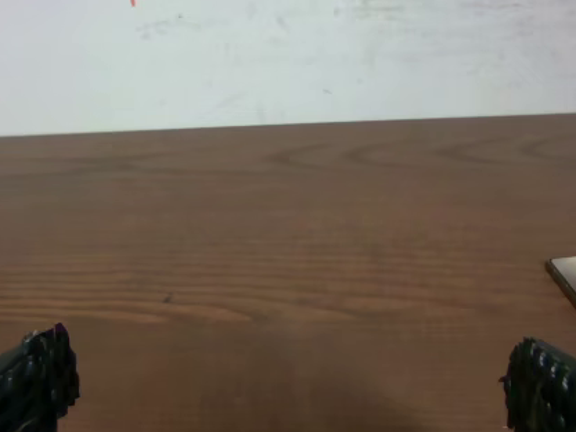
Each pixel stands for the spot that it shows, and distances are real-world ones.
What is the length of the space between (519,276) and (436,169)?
0.172m

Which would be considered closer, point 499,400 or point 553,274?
point 499,400

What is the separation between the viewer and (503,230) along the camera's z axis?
1.268ft

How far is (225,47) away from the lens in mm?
539

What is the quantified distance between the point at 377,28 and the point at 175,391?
445 mm

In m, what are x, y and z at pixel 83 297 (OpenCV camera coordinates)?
(-0.157, 0.062, 0.348)

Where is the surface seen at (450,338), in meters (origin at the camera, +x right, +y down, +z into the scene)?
(0.107, 0.080, 0.296)

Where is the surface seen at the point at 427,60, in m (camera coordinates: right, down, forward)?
(0.170, -0.191, 0.543)

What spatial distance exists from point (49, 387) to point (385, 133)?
52.0cm

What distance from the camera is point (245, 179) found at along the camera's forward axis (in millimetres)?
488

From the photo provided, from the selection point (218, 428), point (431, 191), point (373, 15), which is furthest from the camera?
point (373, 15)

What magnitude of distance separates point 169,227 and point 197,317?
0.122 meters

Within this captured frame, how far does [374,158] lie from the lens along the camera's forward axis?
510 mm

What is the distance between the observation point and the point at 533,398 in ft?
0.294

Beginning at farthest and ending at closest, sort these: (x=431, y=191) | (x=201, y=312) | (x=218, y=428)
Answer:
(x=431, y=191), (x=201, y=312), (x=218, y=428)

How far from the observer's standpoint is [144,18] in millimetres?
522

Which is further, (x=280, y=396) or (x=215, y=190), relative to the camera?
(x=215, y=190)

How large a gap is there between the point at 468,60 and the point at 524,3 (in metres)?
0.082

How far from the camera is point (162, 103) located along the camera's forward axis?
0.581 meters

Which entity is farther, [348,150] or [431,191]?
[348,150]

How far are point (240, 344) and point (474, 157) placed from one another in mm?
346

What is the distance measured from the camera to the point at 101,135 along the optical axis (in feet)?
2.013

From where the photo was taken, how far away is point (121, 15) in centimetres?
52.1
